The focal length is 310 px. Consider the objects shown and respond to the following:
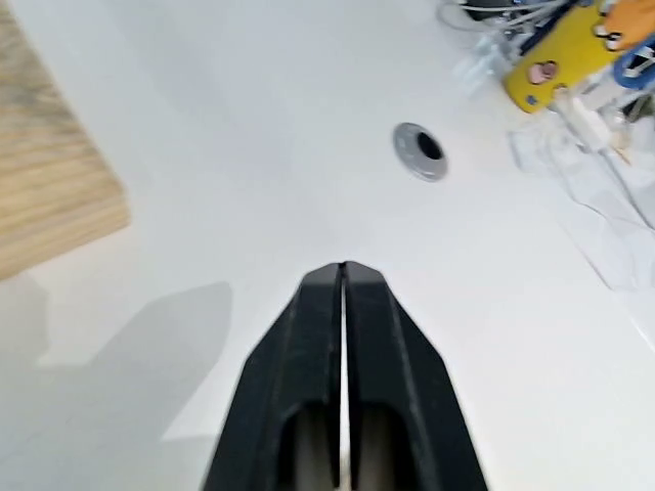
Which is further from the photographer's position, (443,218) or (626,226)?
(626,226)

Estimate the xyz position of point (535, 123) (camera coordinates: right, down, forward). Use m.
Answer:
(0.277, -0.187, 0.427)

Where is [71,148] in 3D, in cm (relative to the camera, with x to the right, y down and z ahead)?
(-9.5, -4.0, 11.2)

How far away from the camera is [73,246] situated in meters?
0.119

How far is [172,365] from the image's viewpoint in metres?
0.120

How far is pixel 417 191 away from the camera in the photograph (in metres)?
0.240

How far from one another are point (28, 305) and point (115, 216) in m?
0.042

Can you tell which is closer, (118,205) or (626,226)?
(118,205)

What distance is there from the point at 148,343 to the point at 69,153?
0.074 metres

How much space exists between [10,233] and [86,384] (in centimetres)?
5.5

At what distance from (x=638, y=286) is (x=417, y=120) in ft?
1.124

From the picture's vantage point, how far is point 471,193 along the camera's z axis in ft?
0.909

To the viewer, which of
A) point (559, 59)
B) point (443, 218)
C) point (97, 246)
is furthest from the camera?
point (559, 59)

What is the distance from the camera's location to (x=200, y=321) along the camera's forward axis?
5.15 inches

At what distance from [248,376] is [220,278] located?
8.8 centimetres

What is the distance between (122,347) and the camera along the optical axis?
11.5 cm

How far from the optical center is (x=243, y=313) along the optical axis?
0.140 m

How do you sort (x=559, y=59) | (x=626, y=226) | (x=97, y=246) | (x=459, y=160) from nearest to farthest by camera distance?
1. (x=97, y=246)
2. (x=459, y=160)
3. (x=559, y=59)
4. (x=626, y=226)

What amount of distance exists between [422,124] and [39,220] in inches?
10.94

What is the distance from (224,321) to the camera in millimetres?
135

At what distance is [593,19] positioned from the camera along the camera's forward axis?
326mm

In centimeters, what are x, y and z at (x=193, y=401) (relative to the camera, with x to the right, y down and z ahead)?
(-5.3, 5.4, 11.9)

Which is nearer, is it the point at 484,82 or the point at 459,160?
the point at 459,160
